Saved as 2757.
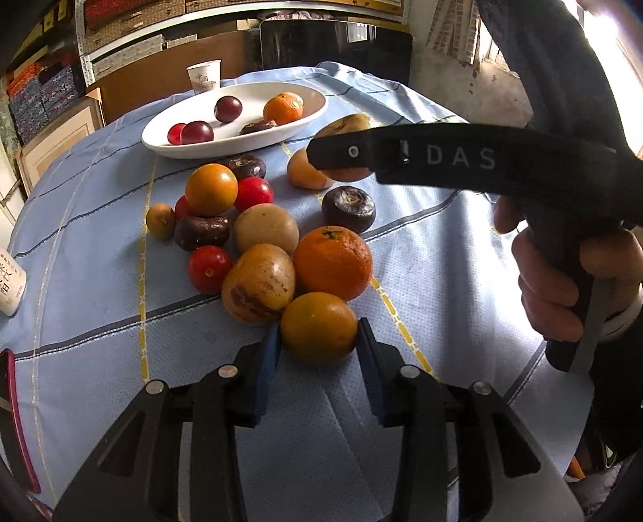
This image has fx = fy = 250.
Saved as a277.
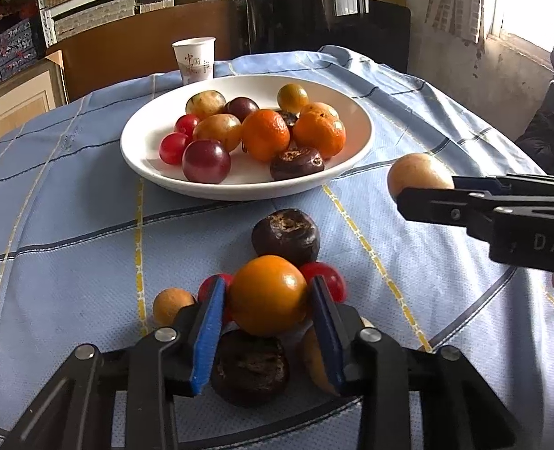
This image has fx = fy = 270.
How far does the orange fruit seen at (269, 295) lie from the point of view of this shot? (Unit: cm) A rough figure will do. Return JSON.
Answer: {"answer_cm": 11}
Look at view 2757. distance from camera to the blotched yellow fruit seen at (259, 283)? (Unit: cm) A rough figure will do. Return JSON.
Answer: {"answer_cm": 11}
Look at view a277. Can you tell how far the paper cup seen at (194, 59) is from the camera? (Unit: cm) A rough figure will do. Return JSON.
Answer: {"answer_cm": 37}
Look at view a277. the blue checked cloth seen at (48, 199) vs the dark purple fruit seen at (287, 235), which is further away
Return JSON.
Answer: {"answer": "blue checked cloth"}
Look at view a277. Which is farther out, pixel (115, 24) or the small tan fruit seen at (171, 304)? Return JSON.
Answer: {"answer": "pixel (115, 24)"}
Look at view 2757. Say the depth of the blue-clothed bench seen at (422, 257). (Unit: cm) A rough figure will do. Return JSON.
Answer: {"answer_cm": 17}
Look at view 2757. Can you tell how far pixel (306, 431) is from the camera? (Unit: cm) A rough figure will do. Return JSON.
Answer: {"answer_cm": 10}
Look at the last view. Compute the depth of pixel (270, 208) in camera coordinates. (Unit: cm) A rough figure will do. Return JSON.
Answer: {"answer_cm": 22}
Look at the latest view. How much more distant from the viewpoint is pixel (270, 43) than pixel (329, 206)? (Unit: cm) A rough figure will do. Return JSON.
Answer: {"answer_cm": 84}
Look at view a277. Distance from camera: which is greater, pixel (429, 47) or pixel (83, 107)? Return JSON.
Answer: {"answer": "pixel (429, 47)"}
